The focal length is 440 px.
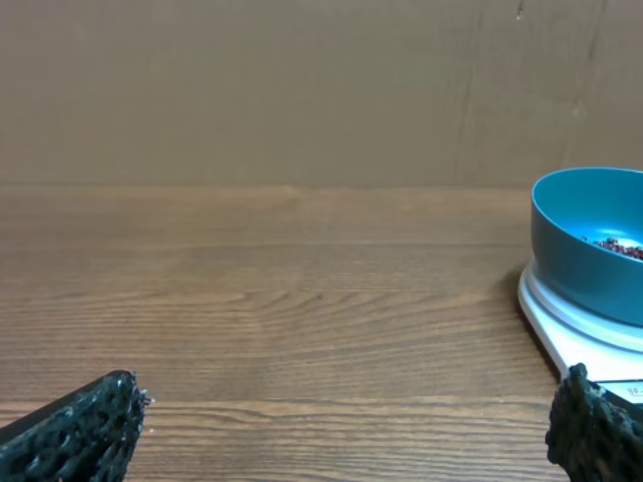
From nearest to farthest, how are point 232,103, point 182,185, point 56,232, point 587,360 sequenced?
point 587,360
point 56,232
point 232,103
point 182,185

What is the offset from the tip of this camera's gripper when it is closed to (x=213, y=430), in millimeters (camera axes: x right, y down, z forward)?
(-75, 88, 188)

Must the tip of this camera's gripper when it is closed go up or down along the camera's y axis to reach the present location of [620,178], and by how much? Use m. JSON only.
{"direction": "up", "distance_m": 0.091}

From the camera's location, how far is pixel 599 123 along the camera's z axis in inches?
21.97

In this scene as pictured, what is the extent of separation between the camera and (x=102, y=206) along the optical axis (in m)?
0.574

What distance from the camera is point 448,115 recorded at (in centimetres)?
56.5

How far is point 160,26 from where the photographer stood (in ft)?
1.747

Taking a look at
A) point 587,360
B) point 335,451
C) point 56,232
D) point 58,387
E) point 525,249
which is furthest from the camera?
point 56,232

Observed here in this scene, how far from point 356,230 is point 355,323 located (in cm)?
16.3

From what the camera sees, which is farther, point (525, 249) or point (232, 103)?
point (232, 103)

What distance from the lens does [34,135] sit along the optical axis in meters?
0.611

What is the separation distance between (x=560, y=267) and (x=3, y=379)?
0.411 metres

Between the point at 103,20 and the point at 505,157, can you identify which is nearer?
the point at 103,20

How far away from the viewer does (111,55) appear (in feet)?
1.815

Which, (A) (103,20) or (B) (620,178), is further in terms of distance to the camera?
(A) (103,20)

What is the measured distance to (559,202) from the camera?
379mm

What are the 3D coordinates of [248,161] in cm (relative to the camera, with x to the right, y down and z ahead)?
(-9.9, -11.0, 61.3)

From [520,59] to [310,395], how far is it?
0.475 metres

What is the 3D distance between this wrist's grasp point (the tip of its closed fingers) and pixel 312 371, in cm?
23.6

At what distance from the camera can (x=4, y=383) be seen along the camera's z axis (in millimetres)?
324

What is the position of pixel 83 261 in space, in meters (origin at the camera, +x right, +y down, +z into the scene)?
(-0.242, 0.021, 0.463)

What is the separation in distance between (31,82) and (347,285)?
488 millimetres

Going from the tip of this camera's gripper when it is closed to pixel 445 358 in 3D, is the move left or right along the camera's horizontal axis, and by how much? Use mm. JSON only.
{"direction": "right", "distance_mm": 89}

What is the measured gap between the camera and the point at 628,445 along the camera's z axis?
0.221 ft

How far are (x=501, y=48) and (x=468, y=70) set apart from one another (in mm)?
46

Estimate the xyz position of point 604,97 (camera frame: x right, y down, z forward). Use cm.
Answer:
(37.1, -18.9, 54.0)

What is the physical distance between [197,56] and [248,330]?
14.31 inches
